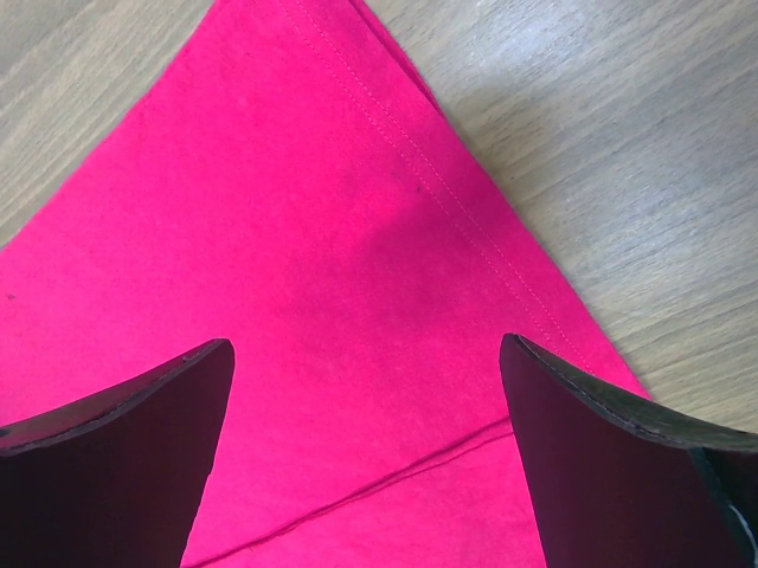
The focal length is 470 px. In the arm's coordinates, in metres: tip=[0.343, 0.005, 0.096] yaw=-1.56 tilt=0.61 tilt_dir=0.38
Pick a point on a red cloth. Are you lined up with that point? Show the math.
Red cloth: pixel (288, 204)
Going straight down, the gripper lands at: (407, 283)
Gap right in the image ≈ -0.055 m
Gap up in the image ≈ 0.035 m
Image right, in the arm's axes = (cos(yaw), sin(yaw)) = (cos(-1.56), sin(-1.56)) = (0.011, -1.000)
Image up, in the arm's axes = (-sin(yaw), cos(yaw)) = (1.000, 0.011)
Move = gap right × image right + gap up × image up = -0.055 × (0.011, -1.000) + 0.035 × (1.000, 0.011) = (0.034, 0.055) m
New position = tip + move = (0.343, 0.005) + (0.034, 0.055) = (0.377, 0.060) m
Length of the move = √(0.034² + 0.055²) = 0.065 m
Lined up (within 0.02 m)? 0.065 ≥ 0.02, so no
